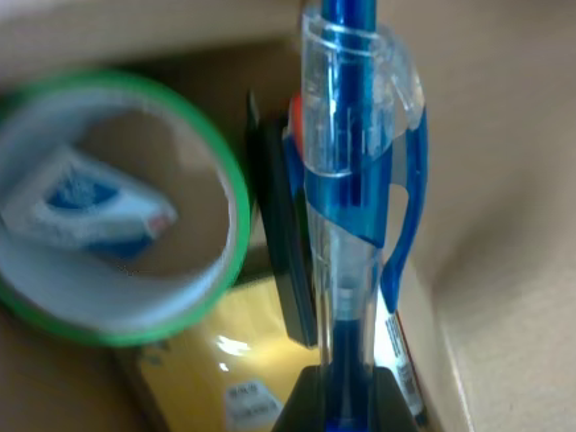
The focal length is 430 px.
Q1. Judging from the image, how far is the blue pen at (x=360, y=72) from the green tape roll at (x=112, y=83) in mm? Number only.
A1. 100

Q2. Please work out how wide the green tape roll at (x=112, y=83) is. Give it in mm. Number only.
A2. 88

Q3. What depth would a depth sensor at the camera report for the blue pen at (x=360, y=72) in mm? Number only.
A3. 64

